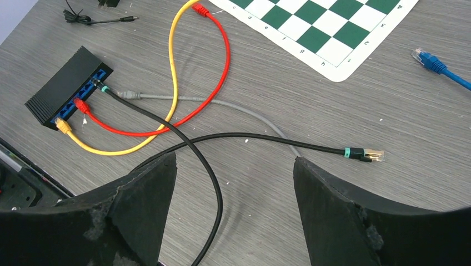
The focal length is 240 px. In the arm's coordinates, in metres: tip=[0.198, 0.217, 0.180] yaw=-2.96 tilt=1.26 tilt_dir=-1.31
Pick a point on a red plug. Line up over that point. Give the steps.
Red plug: at (82, 106)
Where the gripper would land: (265, 193)
Gap right in the picture ≈ -0.288 m
Gap up in the picture ≈ 0.140 m
Picture right, in the arm's axes = (cos(yaw), sin(yaw)) = (cos(-2.96), sin(-2.96)) = (-0.984, -0.181)
Picture up, in the arm's axes = (-sin(yaw), cos(yaw)) = (0.181, -0.984)
Move = gap right · picture right + gap up · picture up = -0.288 · (-0.984, -0.181) + 0.140 · (0.181, -0.984) = (0.309, -0.086) m
New position = tip + move = (0.198, 0.217) + (0.309, -0.086) = (0.507, 0.131) m
Distance to move = √(0.309² + (-0.086)²) = 0.321 m
Already lined up (within 0.02 m)? 0.321 ≥ 0.02, so no
